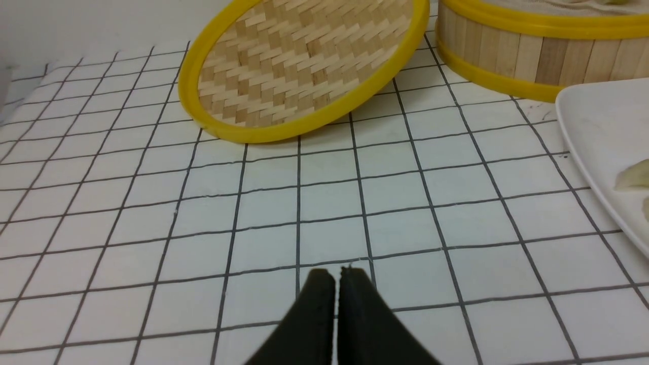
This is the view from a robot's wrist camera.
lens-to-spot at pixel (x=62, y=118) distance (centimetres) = 48.9
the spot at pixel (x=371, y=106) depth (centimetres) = 42.5
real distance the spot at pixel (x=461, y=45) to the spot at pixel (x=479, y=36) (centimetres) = 2.7
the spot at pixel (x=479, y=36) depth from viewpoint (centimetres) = 39.9
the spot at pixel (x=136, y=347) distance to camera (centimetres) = 26.9
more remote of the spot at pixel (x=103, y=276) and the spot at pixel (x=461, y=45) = spot at pixel (x=461, y=45)
